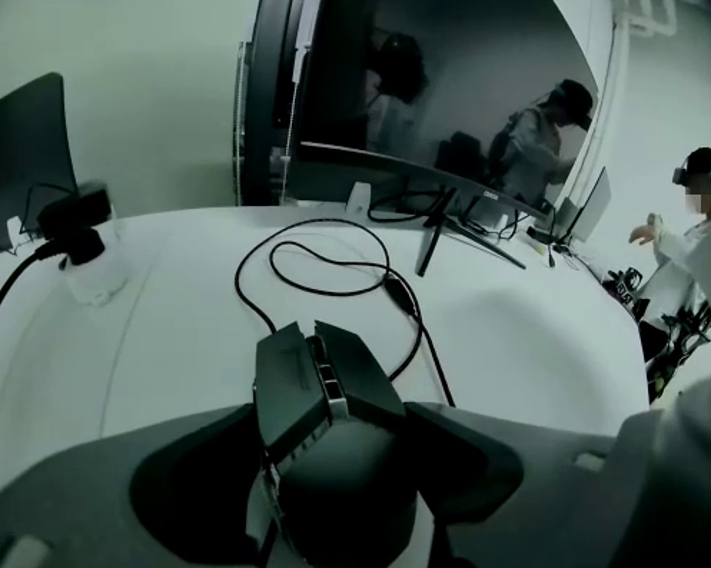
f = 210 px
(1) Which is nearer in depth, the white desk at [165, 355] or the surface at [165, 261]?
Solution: The white desk at [165, 355]
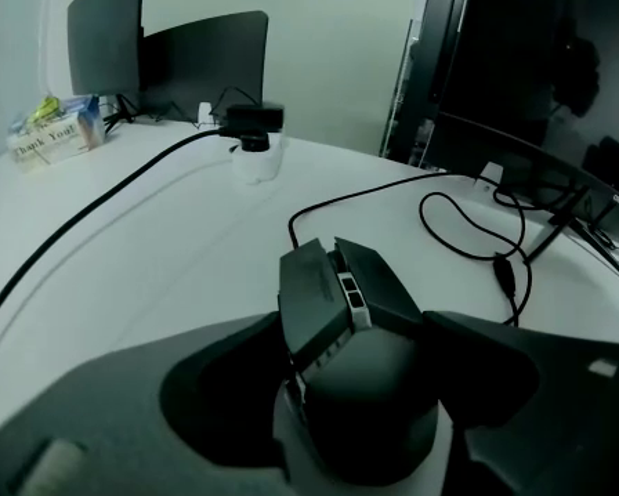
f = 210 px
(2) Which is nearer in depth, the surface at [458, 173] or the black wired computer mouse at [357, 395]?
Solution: The black wired computer mouse at [357, 395]
